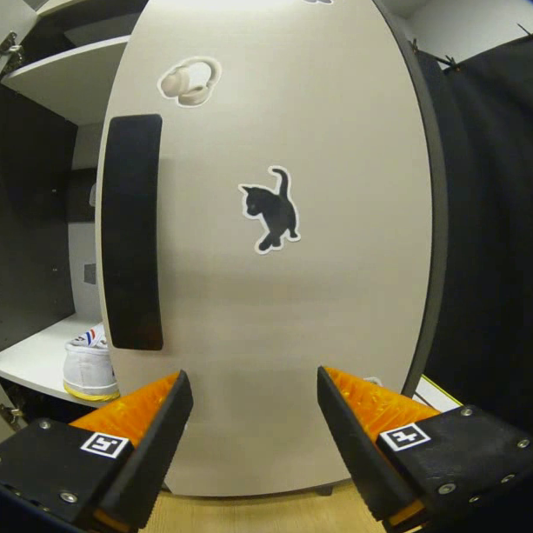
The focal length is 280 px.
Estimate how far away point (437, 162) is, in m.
0.181
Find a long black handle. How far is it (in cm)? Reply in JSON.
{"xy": [130, 163], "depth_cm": 12.5}
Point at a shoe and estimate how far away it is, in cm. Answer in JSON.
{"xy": [89, 371], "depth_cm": 19.1}
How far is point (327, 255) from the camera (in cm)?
17.6
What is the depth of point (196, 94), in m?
0.160
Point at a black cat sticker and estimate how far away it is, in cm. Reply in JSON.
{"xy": [266, 203], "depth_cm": 16.9}
